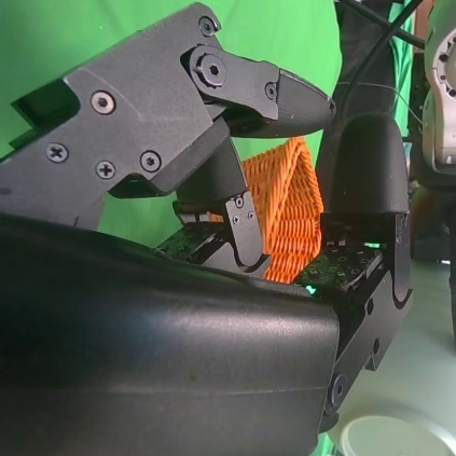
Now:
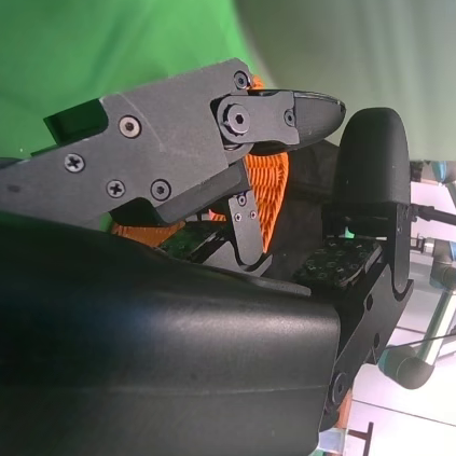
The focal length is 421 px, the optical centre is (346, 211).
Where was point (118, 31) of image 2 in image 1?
hidden
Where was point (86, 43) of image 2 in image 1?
hidden
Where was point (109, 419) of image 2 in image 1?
on the gripper
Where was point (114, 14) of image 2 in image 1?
hidden
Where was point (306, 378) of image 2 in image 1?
on the gripper
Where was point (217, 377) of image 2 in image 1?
on the gripper
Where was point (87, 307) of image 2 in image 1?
on the gripper
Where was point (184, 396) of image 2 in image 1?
on the gripper
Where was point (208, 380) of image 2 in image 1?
on the gripper
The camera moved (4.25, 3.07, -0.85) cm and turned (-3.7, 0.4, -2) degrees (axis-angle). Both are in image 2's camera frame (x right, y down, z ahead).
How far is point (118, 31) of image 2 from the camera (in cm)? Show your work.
Match in image 1: hidden, so can't triangulate
Depth ~ 31.6 cm
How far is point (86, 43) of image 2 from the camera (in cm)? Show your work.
Match in image 1: hidden, so can't triangulate
Depth ~ 28.9 cm
